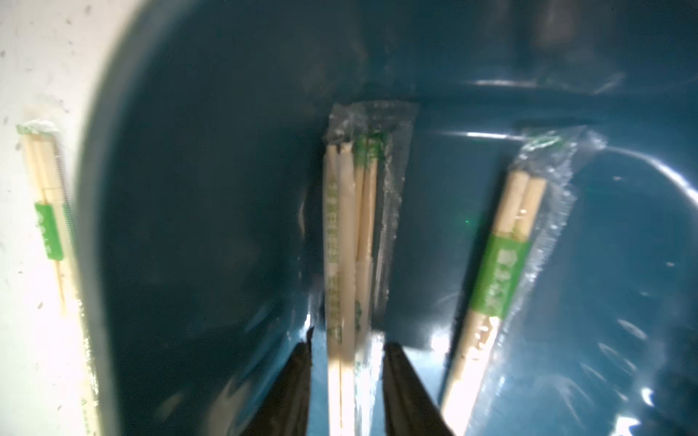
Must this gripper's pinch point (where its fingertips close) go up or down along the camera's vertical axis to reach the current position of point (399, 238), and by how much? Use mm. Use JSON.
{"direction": "up", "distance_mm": 42}

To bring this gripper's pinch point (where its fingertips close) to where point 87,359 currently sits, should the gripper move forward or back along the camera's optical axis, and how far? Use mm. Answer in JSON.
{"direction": "forward", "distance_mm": 47}

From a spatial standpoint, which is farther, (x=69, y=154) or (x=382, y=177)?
(x=69, y=154)

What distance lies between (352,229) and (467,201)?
42mm

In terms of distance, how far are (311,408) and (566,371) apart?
0.350ft

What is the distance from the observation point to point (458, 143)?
83 mm

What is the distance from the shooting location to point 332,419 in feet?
0.34

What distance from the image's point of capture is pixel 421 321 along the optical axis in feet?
0.33

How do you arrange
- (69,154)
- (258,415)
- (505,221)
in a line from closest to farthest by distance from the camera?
(258,415) < (505,221) < (69,154)

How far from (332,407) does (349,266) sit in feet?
0.20

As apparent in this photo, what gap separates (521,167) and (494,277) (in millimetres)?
37

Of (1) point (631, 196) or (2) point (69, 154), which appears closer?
(1) point (631, 196)

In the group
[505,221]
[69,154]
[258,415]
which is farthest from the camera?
[69,154]

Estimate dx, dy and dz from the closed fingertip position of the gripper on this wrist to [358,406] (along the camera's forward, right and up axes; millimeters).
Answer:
(10, 4, -27)

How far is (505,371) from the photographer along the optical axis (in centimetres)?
9.8

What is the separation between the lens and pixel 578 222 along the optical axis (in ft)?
0.26

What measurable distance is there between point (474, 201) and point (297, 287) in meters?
0.08

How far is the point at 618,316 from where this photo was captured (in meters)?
0.09

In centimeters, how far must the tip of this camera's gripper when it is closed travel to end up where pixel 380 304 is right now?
2.2

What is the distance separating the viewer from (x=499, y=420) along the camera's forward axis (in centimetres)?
10.3

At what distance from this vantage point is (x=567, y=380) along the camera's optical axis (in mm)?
94

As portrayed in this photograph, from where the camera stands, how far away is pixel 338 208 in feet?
0.28

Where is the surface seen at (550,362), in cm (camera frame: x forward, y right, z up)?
(9.4, 7.8, -5.3)

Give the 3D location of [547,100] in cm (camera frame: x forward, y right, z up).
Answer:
(7.1, 5.8, 3.2)

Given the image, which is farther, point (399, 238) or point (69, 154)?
point (69, 154)

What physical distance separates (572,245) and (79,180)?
211 mm

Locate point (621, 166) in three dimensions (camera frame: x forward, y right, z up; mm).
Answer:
(72, 81, 14)
